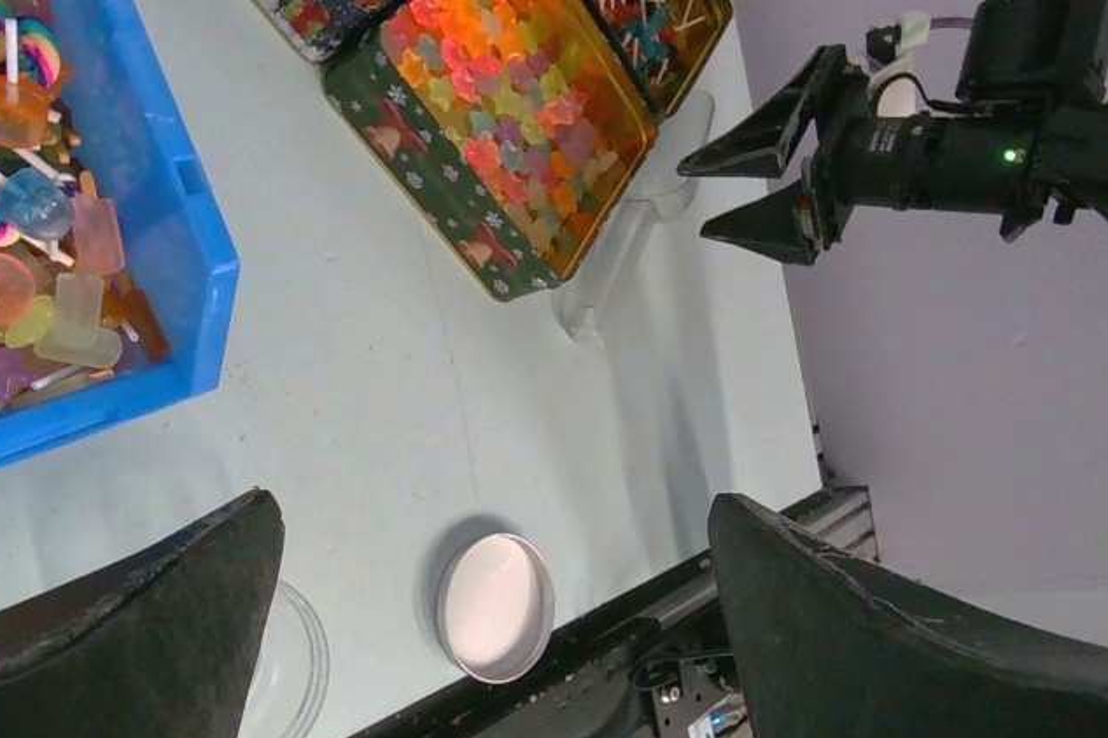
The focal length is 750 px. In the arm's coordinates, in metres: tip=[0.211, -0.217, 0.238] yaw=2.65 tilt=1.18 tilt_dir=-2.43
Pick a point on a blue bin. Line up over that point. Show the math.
Blue bin: at (137, 153)
Going straight down, the gripper lands at: (137, 527)
Error right in the image ≈ -0.036 m
Error up in the image ≈ 0.121 m
Image right, in the arm's axes = (cos(yaw), sin(yaw)) = (cos(2.65), sin(2.65)) = (-0.882, 0.472)
Image up, in the arm's axes = (-sin(yaw), cos(yaw)) = (-0.472, -0.882)
Move = error right · image right + error up · image up = -0.036 · (-0.882, 0.472) + 0.121 · (-0.472, -0.882) = (-0.025, -0.124) m
Goal = tip + move = (0.211, -0.217) + (-0.025, -0.124) = (0.186, -0.341) m
Distance to move = √((-0.025)² + (-0.124)²) = 0.126 m
Already lined up (within 0.02 m)? 0.126 ≥ 0.02, so no
